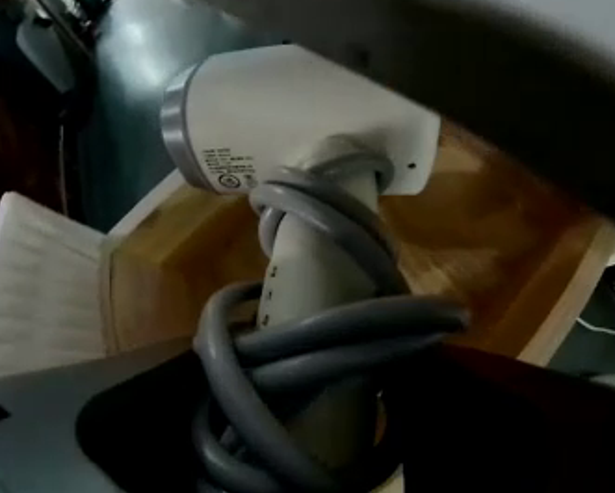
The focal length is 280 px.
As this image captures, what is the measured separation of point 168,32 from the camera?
4.678 feet

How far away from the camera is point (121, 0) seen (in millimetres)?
1897

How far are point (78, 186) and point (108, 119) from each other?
17.19 inches

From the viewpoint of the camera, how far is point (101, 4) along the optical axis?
1.94m

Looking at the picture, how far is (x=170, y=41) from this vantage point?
1380 mm

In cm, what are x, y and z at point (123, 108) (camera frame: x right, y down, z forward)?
(-99.8, -70.6, 123.5)

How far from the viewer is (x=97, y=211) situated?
102.7 centimetres

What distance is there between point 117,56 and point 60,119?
2.433 ft

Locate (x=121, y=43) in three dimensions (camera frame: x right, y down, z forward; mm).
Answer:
(-1396, -1438, 1518)

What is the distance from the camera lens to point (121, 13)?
5.749 ft

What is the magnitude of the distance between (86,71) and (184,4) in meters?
0.87

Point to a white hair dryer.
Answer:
(296, 116)

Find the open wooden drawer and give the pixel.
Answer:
(508, 209)

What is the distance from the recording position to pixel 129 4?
1801mm

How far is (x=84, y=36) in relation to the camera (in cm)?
156.8
